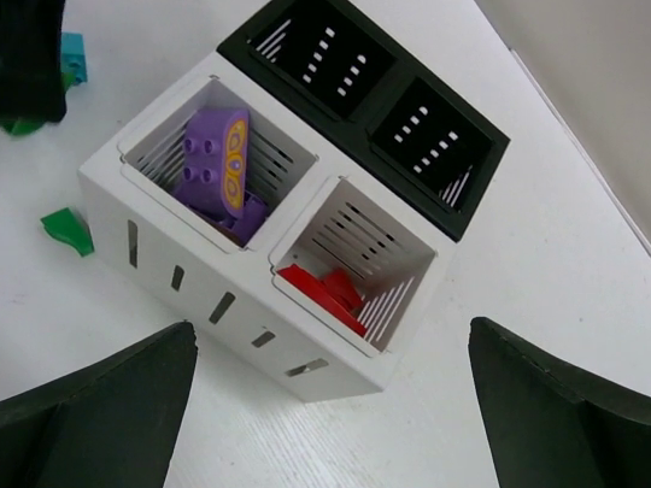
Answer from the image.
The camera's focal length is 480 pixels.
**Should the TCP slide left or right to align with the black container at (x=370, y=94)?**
Right.

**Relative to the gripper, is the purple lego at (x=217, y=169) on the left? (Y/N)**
Y.

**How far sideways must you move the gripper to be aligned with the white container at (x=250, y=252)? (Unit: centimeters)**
Left by 4.5 cm.

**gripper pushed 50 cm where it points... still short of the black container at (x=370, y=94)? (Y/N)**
N.

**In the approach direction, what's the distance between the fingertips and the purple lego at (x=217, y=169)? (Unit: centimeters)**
13.2 cm.

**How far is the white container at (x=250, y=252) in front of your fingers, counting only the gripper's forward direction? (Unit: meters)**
0.082 m.

